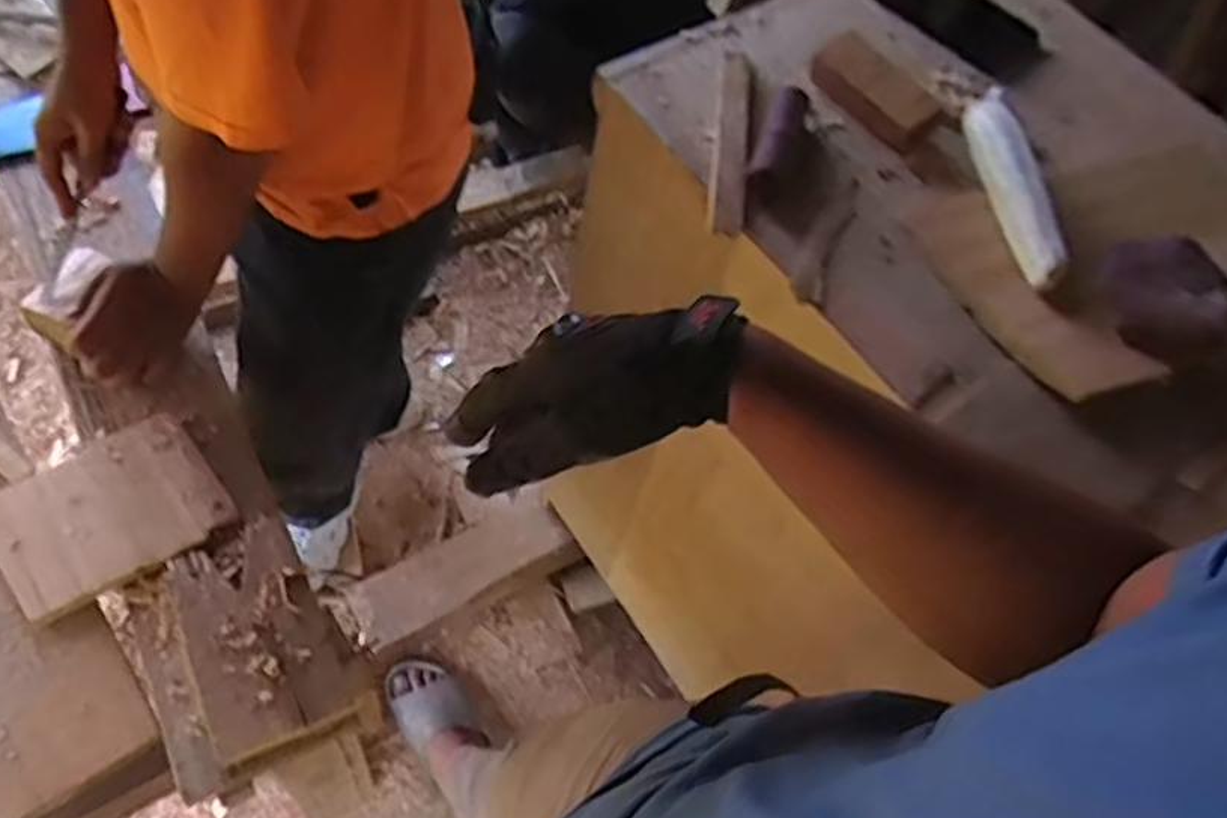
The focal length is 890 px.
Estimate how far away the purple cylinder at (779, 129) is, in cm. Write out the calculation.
Edge pixels: (794, 85), (759, 174)
Actual size ≈ 8.1 cm
Apparent size = √((794 − 759)² + (174 − 85)²) = 96 px
Depth = focal length × actual size ÷ apparent size = 890 × 8.1 ÷ 96 = 75.1 cm
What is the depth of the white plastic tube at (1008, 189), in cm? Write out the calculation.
Edge pixels: (975, 97), (1056, 285)
Actual size ≈ 16.5 cm
Apparent size = √((1056 − 975)² + (285 − 97)²) = 205 px
Depth = focal length × actual size ÷ apparent size = 890 × 16.5 ÷ 205 = 71.6 cm
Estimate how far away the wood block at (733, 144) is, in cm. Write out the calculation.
Edge pixels: (736, 52), (723, 235)
Actual size ≈ 15.7 cm
Apparent size = √((736 − 723)² + (235 − 52)²) = 183 px
Depth = focal length × actual size ÷ apparent size = 890 × 15.7 ÷ 183 = 76.4 cm
